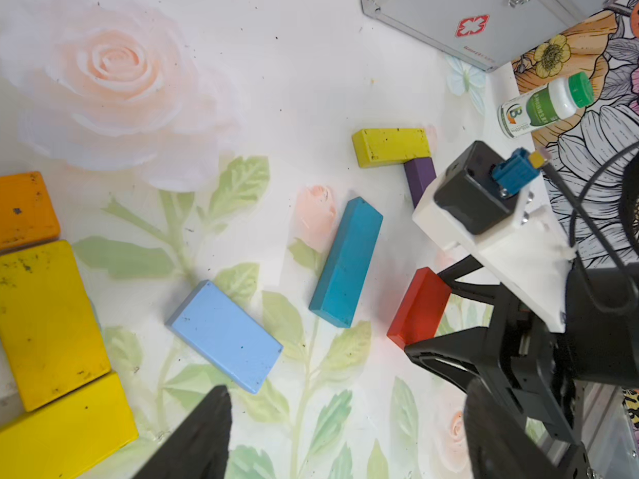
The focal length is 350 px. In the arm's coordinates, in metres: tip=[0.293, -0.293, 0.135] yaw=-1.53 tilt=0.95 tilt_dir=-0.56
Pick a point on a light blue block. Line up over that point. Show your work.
Light blue block: at (224, 336)
Spot straight below the gripper: (215, 361)
Error right in the image ≈ 0.003 m
Error up in the image ≈ 0.012 m
Image right, in the arm's axes = (cos(yaw), sin(yaw)) = (cos(-1.53), sin(-1.53)) = (0.041, -0.999)
Image up, in the arm's axes = (-sin(yaw), cos(yaw)) = (0.999, 0.041)
Move = error right · image right + error up · image up = 0.003 · (0.041, -0.999) + 0.012 · (0.999, 0.041) = (0.012, -0.003) m
Target = tip + move = (0.293, -0.293) + (0.012, -0.003) = (0.305, -0.296) m
Distance to move = √(0.012² + (-0.003)²) = 0.012 m
Lined up before the move (within 0.02 m)? 0.012 < 0.02, so yes
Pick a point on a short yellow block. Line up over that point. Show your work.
Short yellow block: at (43, 323)
Spot straight below the gripper: (215, 361)
Error right in the image ≈ -0.073 m
Error up in the image ≈ 0.019 m
Image right, in the arm's axes = (cos(yaw), sin(yaw)) = (cos(-1.53), sin(-1.53)) = (0.041, -0.999)
Image up, in the arm's axes = (-sin(yaw), cos(yaw)) = (0.999, 0.041)
Move = error right · image right + error up · image up = -0.073 · (0.041, -0.999) + 0.019 · (0.999, 0.041) = (0.016, 0.074) m
Target = tip + move = (0.293, -0.293) + (0.016, 0.074) = (0.309, -0.219) m
Distance to move = √(0.016² + 0.074²) = 0.076 m
Lined up before the move (within 0.02 m)? 0.076 ≥ 0.02, so no
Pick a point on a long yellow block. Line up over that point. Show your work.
Long yellow block: at (29, 450)
Spot straight below the gripper: (215, 361)
Error right in the image ≈ -0.069 m
Error up in the image ≈ -0.026 m
Image right, in the arm's axes = (cos(yaw), sin(yaw)) = (cos(-1.53), sin(-1.53)) = (0.041, -0.999)
Image up, in the arm's axes = (-sin(yaw), cos(yaw)) = (0.999, 0.041)
Move = error right · image right + error up · image up = -0.069 · (0.041, -0.999) + (-0.026) · (0.999, 0.041) = (-0.029, 0.068) m
Target = tip + move = (0.293, -0.293) + (-0.029, 0.068) = (0.264, -0.225) m
Distance to move = √((-0.029)² + 0.068²) = 0.074 m
Lined up before the move (within 0.02 m)? 0.074 ≥ 0.02, so no
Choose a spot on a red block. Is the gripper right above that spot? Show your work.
Red block: at (414, 306)
Spot straight below the gripper: (215, 361)
Error right in the image ≈ 0.139 m
Error up in the image ≈ 0.027 m
Image right, in the arm's axes = (cos(yaw), sin(yaw)) = (cos(-1.53), sin(-1.53)) = (0.041, -0.999)
Image up, in the arm's axes = (-sin(yaw), cos(yaw)) = (0.999, 0.041)
Move = error right · image right + error up · image up = 0.139 · (0.041, -0.999) + 0.027 · (0.999, 0.041) = (0.033, -0.138) m
Target = tip + move = (0.293, -0.293) + (0.033, -0.138) = (0.326, -0.431) m
Distance to move = √(0.033² + (-0.138)²) = 0.142 m
Lined up (within 0.02 m)? 0.142 ≥ 0.02, so no
